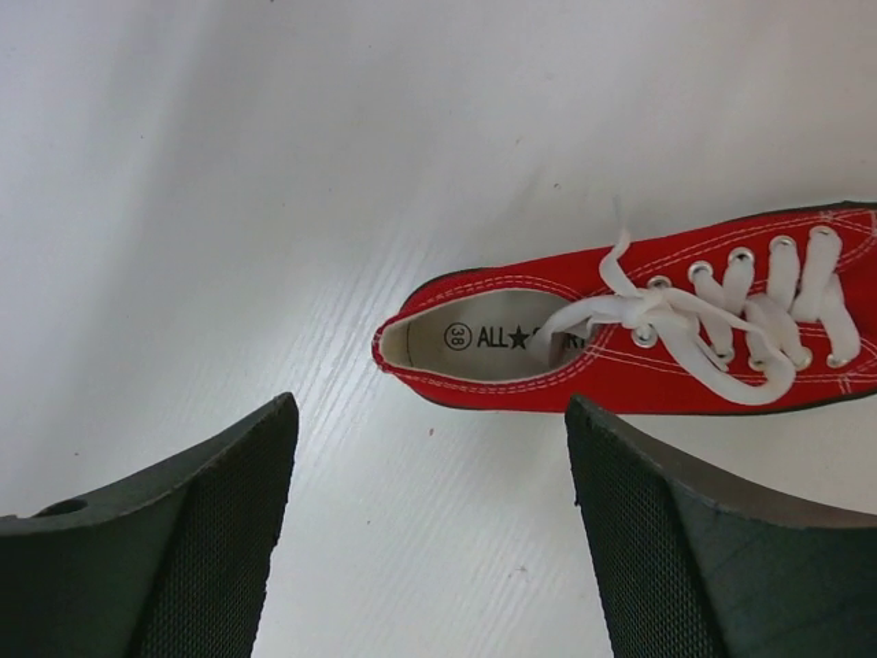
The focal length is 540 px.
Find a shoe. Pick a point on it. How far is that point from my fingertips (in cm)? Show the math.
Where the fingertips would meet: at (429, 405), depth ≈ 14.9 cm
Shoe: at (625, 325), depth ≈ 19.7 cm
Forward = object depth - fingertip depth = 19.7 - 14.9 = 4.8 cm
Right of the fingertips ≈ 7.2 cm
Down from the fingertips ≈ -2.3 cm
Straight-line distance = √(forward² + right² + down²) = √(4.8² + 7.2² + (-2.3)²) = 9.0 cm
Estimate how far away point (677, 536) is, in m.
0.079
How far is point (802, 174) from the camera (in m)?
0.243
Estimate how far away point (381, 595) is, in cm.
27.7
